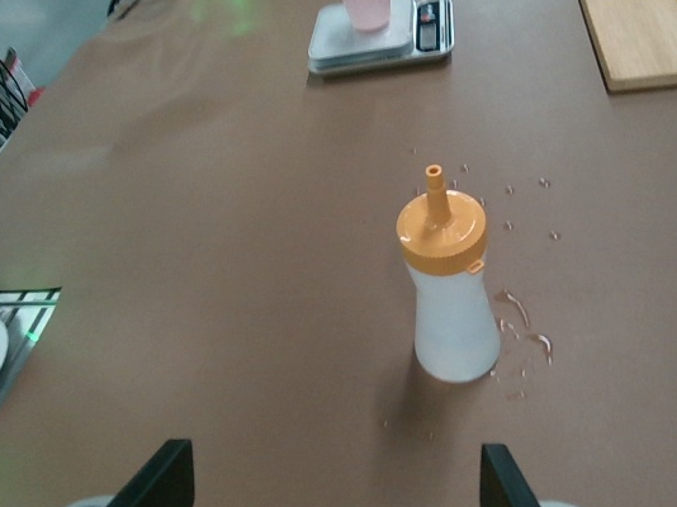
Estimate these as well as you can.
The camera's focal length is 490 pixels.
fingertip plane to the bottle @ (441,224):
13.0 centimetres
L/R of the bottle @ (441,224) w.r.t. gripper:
Right
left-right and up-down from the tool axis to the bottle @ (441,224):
Right 5.2 centimetres and up 7.4 centimetres
